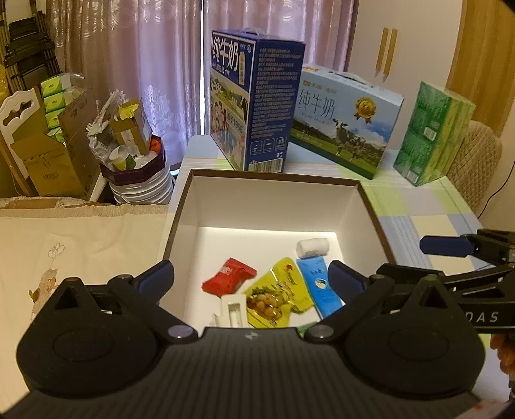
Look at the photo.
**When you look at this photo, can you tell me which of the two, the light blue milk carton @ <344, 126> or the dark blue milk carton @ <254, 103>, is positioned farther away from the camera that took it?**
The light blue milk carton is farther.

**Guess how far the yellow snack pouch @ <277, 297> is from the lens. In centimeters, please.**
Maybe 29.7 centimeters.

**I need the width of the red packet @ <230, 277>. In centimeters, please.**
3.7 centimeters wide.

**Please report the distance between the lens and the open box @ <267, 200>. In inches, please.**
Somewhere near 14.0 inches.

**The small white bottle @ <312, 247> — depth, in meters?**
Roughly 0.356 meters from the viewpoint.

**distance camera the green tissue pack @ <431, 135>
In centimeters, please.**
Around 44.4 centimeters.

